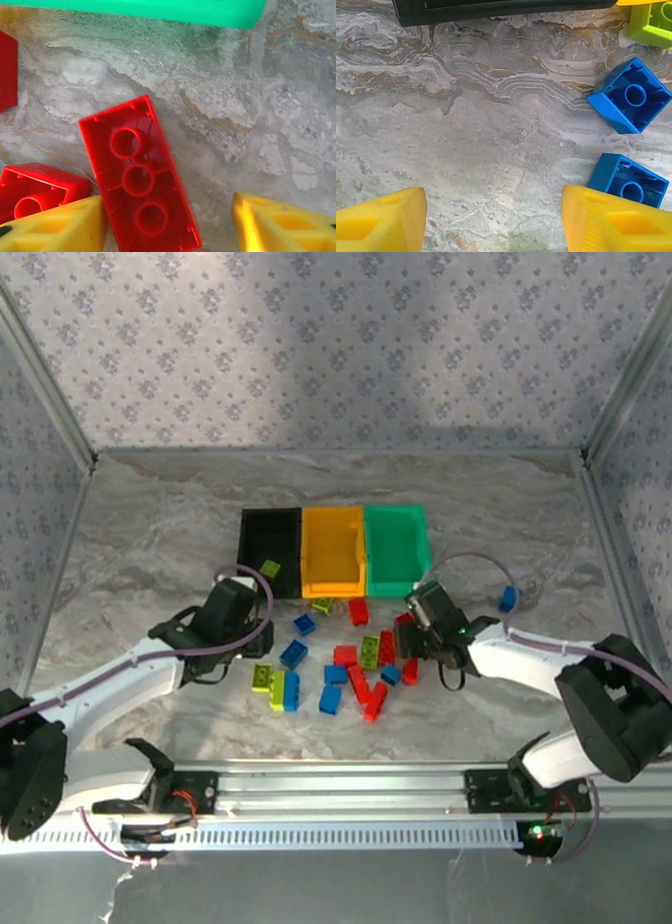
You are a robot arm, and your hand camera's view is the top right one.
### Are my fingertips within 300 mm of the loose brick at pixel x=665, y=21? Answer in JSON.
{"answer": true}

